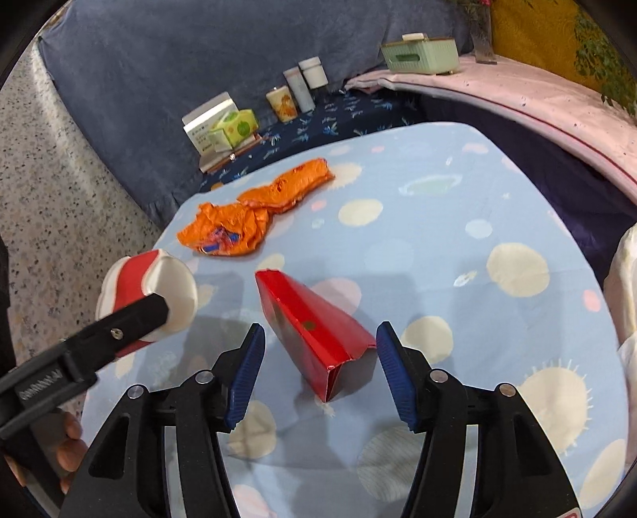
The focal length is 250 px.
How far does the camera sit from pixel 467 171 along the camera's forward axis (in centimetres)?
22.6

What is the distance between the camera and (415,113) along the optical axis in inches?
23.37

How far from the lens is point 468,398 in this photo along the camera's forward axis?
66 millimetres

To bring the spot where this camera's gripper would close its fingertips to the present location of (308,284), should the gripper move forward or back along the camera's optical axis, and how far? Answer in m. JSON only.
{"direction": "forward", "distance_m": 0.079}

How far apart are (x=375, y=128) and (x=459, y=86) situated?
0.300 m

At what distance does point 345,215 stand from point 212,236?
0.599 feet

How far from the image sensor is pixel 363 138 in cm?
37.1

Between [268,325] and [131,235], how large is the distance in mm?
761

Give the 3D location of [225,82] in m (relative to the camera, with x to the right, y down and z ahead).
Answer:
(-0.348, -0.682, 0.666)

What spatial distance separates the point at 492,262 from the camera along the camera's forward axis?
152mm

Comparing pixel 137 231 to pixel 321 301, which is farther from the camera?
pixel 137 231

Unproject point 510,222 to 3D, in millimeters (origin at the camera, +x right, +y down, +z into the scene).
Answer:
(166, -40, 165)

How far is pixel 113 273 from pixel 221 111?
0.822m

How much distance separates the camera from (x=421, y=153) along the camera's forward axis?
28.0 centimetres

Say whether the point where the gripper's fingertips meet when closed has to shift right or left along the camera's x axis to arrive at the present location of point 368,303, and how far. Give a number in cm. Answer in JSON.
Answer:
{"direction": "right", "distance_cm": 3.4}

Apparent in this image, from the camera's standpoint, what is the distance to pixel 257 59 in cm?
63.7

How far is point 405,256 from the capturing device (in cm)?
18.9

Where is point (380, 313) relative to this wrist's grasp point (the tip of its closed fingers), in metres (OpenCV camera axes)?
(0.041, -0.005, 0.037)

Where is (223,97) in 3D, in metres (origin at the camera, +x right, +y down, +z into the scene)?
(-0.360, -0.636, 0.707)

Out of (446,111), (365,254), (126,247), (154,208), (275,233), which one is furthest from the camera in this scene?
(154,208)

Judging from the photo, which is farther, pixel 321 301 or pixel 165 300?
pixel 321 301

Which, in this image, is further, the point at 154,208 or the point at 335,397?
the point at 154,208

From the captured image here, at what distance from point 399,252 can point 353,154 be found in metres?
0.214

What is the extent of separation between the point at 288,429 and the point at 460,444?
121 mm

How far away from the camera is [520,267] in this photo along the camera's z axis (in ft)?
0.455

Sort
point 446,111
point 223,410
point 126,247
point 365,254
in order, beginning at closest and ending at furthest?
1. point 223,410
2. point 365,254
3. point 446,111
4. point 126,247

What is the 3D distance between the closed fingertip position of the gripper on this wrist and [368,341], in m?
0.027
